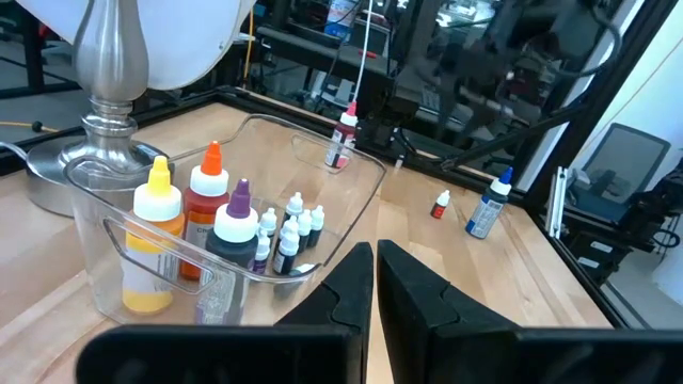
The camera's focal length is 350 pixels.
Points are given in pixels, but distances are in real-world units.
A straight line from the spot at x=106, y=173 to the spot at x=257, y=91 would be 62 centimetres long.
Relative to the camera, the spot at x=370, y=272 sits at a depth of 8 centimetres.
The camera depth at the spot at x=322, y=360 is 3 centimetres.
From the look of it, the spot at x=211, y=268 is 19 centimetres from the camera.
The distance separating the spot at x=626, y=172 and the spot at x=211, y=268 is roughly 225 centimetres.
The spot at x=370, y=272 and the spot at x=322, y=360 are 5 centimetres apart.
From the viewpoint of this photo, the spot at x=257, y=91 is 90 centimetres away.
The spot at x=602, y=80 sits 65 centimetres from the camera.
